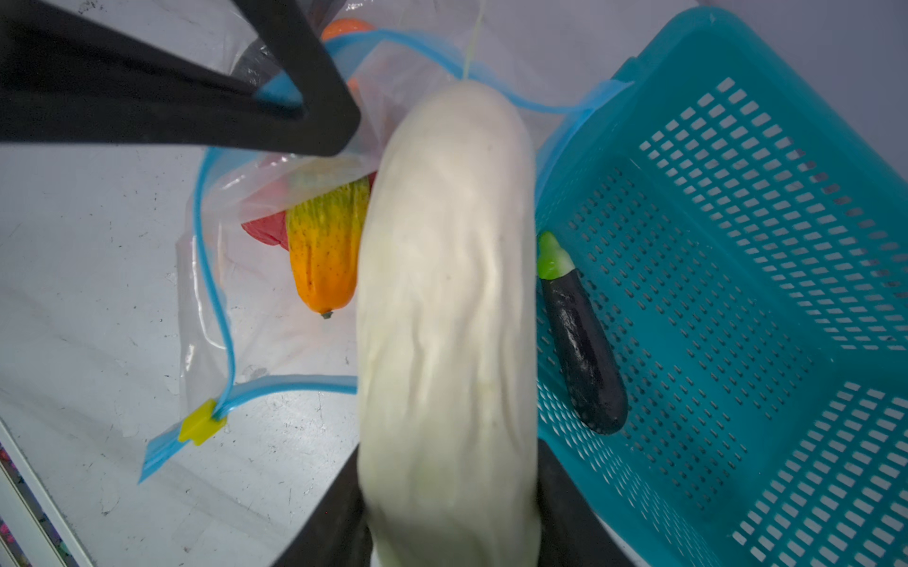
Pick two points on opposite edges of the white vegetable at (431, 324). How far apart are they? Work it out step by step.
True size: about 3.9 cm
Edges: (357, 325), (535, 323)
Apparent size = sqrt((535 - 357)^2 + (325 - 323)^2) = 178 px
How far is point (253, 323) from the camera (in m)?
0.27
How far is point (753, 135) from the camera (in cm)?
21.8
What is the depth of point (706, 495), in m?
0.29
